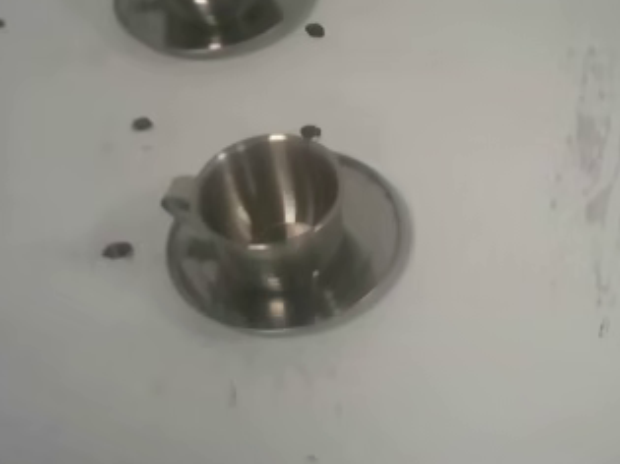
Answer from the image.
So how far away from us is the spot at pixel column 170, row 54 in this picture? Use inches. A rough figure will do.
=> 22 inches
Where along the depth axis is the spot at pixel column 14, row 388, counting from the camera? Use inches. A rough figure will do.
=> 18 inches
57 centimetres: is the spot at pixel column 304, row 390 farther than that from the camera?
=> No
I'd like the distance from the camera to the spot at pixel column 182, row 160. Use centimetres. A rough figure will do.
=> 52 centimetres
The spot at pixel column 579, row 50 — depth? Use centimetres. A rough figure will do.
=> 53 centimetres
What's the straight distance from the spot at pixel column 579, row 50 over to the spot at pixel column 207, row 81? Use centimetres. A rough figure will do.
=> 17 centimetres
